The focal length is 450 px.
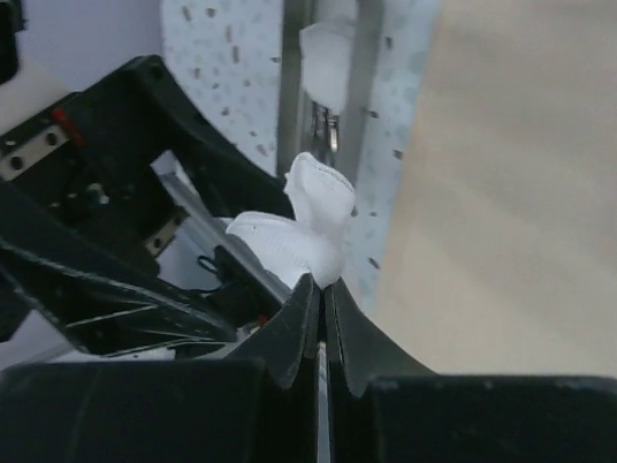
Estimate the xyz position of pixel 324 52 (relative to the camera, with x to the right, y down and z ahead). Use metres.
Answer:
(0.013, -0.147, 0.370)

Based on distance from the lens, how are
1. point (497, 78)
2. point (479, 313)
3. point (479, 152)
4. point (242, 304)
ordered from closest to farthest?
point (497, 78)
point (479, 152)
point (479, 313)
point (242, 304)

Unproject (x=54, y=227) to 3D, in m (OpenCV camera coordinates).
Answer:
(-0.103, -0.002, 0.187)

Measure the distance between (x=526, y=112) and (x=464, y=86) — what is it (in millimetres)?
46

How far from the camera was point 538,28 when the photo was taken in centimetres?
24.8

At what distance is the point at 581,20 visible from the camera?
230 mm

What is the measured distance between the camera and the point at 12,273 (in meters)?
0.188

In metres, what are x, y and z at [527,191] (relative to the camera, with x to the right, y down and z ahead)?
(0.143, -0.026, 0.288)

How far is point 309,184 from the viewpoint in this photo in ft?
0.487

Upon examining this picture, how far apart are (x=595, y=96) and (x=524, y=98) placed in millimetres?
41

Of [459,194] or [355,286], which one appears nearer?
[459,194]

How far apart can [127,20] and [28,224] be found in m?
0.546

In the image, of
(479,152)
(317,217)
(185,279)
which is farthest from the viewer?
(185,279)

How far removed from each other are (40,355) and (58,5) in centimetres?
55.4

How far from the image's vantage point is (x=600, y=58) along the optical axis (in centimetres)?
23.0

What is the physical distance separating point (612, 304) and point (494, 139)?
0.416 ft

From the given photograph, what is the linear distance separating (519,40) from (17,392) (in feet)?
0.970

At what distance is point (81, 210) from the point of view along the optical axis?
0.230 m

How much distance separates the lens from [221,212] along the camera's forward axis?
0.898ft

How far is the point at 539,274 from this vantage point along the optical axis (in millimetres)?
303

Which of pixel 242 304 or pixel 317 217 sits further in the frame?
pixel 242 304

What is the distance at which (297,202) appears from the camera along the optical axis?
0.150 m

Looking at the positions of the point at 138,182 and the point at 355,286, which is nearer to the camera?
the point at 138,182
